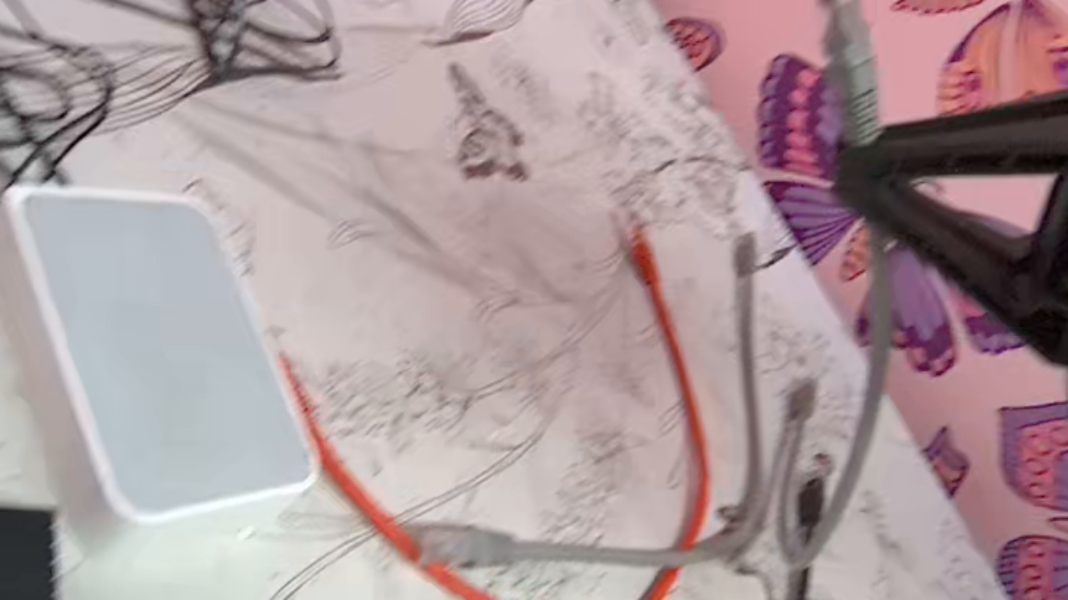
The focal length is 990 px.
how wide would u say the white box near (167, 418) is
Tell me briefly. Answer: Something like 2.8 inches.
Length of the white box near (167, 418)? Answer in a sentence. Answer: I'd put the white box near (167, 418) at 4.1 inches.
